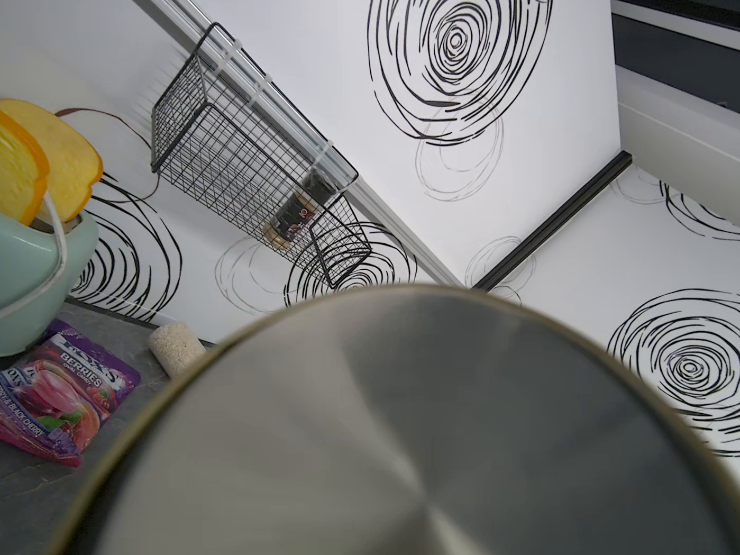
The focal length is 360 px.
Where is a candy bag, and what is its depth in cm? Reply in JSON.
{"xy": [44, 404], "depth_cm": 38.8}
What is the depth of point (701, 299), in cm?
75.1
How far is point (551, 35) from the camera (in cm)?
62.7
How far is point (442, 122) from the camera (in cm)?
64.5
